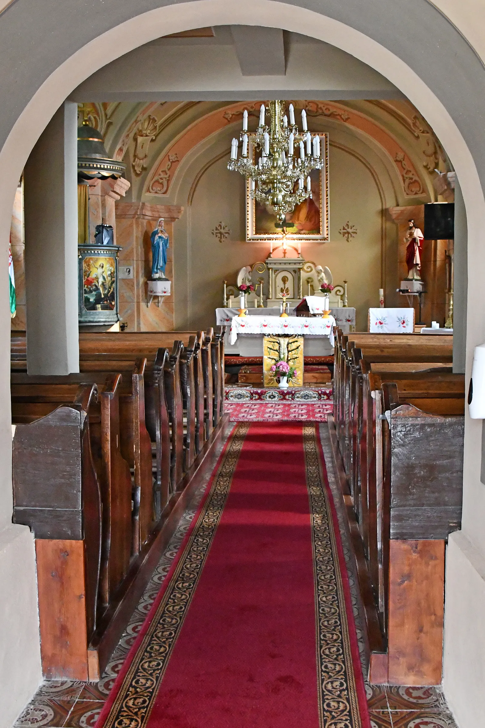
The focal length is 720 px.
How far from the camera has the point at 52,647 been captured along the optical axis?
271 centimetres

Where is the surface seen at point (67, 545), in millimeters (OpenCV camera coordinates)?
(-663, 686, 2709)

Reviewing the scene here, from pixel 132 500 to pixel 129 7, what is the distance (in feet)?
7.16

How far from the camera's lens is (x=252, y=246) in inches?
584

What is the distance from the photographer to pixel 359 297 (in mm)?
14672

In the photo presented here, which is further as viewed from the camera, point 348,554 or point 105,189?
point 105,189

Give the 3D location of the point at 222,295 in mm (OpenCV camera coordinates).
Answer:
(-427, -1420, 14922)

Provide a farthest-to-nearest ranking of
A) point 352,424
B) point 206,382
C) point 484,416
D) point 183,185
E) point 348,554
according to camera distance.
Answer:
point 183,185 → point 206,382 → point 352,424 → point 348,554 → point 484,416

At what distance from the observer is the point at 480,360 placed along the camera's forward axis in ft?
6.95

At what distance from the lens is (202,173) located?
14.7 metres

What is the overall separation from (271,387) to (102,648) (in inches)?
270

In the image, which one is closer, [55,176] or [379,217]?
[55,176]

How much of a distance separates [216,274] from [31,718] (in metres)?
12.8

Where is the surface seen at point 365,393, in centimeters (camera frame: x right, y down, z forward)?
(60, 14, 347)

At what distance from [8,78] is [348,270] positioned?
12755 millimetres

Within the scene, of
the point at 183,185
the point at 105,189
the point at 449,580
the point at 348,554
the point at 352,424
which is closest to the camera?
the point at 449,580

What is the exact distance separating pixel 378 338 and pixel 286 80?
3.65 m

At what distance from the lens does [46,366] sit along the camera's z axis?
5.05 meters

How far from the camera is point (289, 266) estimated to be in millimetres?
14305

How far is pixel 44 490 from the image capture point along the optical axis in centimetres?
270

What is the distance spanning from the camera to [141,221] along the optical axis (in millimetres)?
13516

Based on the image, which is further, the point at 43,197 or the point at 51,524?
the point at 43,197

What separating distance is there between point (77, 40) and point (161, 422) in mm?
2216
